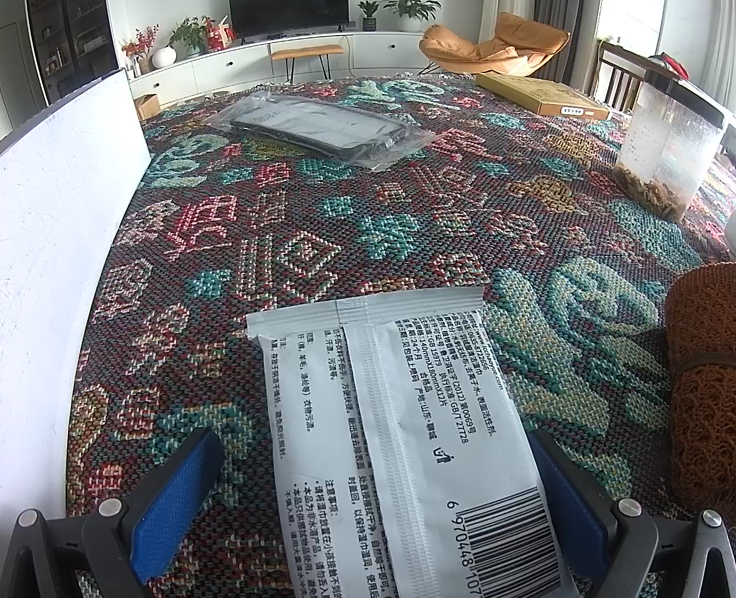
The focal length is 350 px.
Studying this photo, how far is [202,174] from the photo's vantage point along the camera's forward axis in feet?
0.750

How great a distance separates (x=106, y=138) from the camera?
172 millimetres

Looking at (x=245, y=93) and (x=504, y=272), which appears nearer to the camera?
(x=504, y=272)

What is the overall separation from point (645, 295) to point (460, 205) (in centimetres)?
12.3

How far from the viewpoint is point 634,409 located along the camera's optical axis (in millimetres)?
109

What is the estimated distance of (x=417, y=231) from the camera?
0.577 ft

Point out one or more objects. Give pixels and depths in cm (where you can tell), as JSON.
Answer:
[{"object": "white board", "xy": [7, 295]}, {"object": "flat cardboard box", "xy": [542, 94], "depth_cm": 36.3}, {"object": "clear bag", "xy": [318, 128]}, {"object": "patterned cloth", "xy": [307, 215], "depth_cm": 18.6}, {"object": "white wet-wipe pack", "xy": [409, 476], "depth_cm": 8.0}]

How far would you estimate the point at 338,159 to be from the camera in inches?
9.04

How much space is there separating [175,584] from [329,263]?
0.477 ft

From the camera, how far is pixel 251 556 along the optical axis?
0.079 metres

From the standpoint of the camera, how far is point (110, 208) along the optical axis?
0.588 ft

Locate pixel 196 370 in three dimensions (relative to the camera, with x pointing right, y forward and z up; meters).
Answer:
(-0.067, 0.122, -0.027)

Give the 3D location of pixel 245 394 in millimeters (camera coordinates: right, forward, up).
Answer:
(-44, 117, -34)

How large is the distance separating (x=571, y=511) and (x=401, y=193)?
182 millimetres

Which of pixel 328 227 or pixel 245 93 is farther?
pixel 245 93

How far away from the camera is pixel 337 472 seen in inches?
3.20

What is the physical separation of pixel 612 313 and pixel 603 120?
44.0 centimetres

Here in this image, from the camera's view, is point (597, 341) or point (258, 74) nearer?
point (597, 341)
